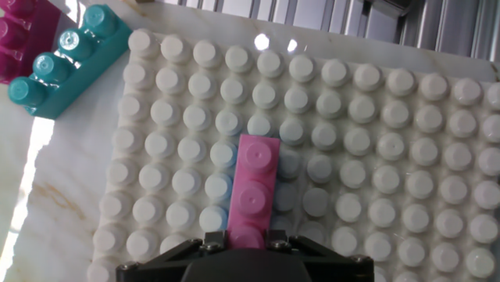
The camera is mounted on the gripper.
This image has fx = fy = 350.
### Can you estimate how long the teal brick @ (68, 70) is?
Probably 4.8 inches.

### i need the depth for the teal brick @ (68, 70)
The teal brick @ (68, 70) sits about 13.4 inches away.

